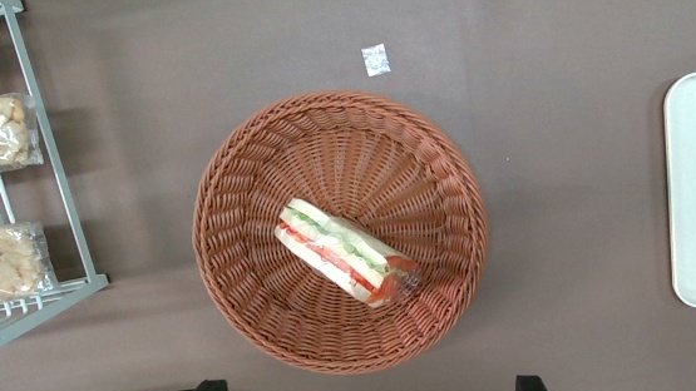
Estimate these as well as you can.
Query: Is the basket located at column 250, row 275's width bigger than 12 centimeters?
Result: Yes
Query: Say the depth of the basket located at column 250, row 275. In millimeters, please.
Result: About 534 millimeters
